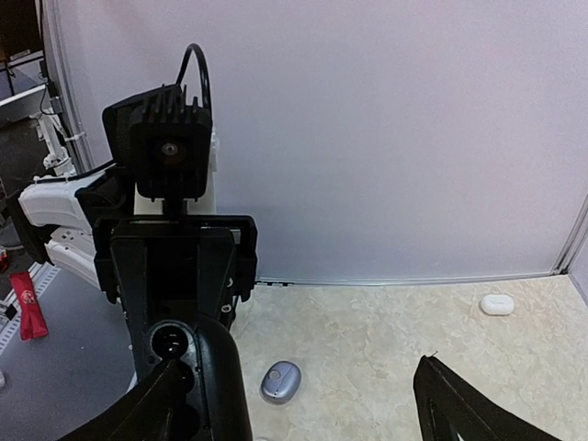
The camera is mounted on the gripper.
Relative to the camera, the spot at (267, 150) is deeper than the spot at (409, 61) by 9.8 cm.
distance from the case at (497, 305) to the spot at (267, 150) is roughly 47.0 cm
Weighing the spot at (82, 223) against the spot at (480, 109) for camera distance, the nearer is the spot at (82, 223).
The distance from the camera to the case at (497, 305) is 45.2 cm.
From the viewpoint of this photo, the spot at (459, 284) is 53.0 cm away.
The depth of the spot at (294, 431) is 33.9 cm.
